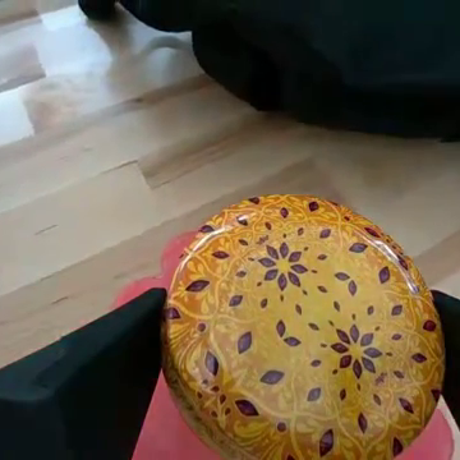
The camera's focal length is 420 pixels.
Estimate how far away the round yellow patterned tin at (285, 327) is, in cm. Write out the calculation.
Real span ≈ 5.5 cm
Edges: (164, 327), (438, 327)
Span in the image = 438 − 164 = 274 px
Depth = focal length × real span / span in the image = 420 × 5.5 / 274 = 8.4 cm
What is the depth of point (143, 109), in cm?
22.5
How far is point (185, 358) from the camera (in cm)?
7.8
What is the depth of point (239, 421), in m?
0.072
